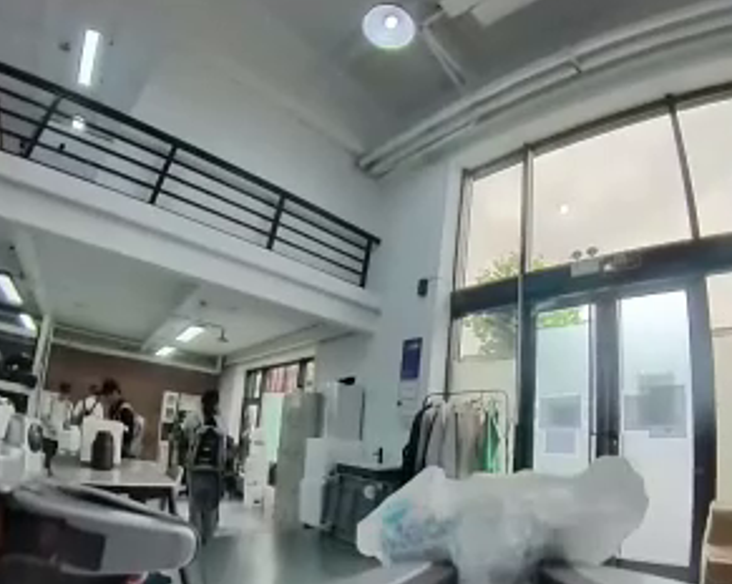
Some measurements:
Ranking pixel (725, 195) and pixel (519, 54) by depth, the farther comes out as pixel (519, 54).
The range from the camera to pixel (318, 431) is 15.2 ft.
The distance between the lens and pixel (205, 144) is 14.5 ft.
For pixel (459, 33) versus pixel (277, 117), the deeper object is pixel (277, 117).
From where the picture was taken, pixel (212, 537) is about 11.1 ft away.
The straight-line distance between pixel (205, 144) and pixel (277, 117) is 3.7 ft.
The Euclidean distance from pixel (725, 195) to pixel (459, 33) measures 11.9 ft.
